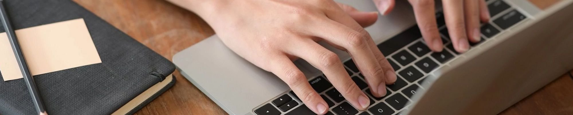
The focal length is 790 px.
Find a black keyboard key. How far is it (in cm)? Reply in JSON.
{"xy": [400, 40], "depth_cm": 92.5}
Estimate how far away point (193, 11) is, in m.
0.942
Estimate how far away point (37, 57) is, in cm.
83.2
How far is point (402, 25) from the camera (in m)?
0.953
